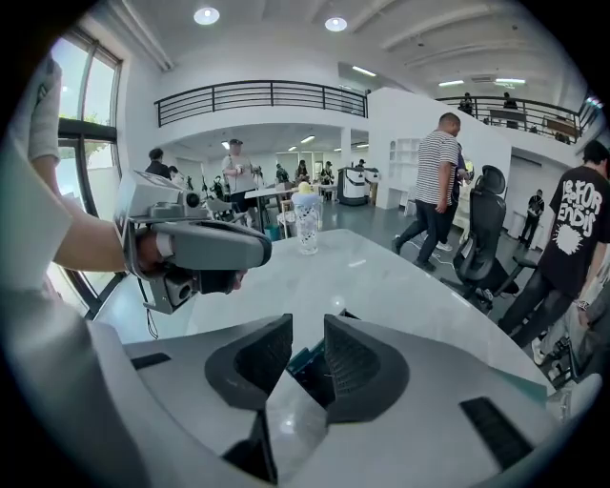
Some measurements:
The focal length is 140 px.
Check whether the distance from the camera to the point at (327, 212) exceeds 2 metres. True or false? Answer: True.
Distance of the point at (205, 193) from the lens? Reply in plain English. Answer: Seen from the camera, the point at (205, 193) lies at a depth of 4.29 metres.
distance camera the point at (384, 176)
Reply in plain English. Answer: Along the camera's viewing axis, the point at (384, 176) is 3.64 metres out.
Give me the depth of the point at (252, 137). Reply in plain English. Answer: From the lens, the point at (252, 137) is about 3.73 metres away.
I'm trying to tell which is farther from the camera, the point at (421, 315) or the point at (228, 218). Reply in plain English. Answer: Between the point at (228, 218) and the point at (421, 315), the one that lies farther from the camera is the point at (228, 218).
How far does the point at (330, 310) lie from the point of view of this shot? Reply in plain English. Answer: The z-distance from the camera to the point at (330, 310) is 0.32 metres.
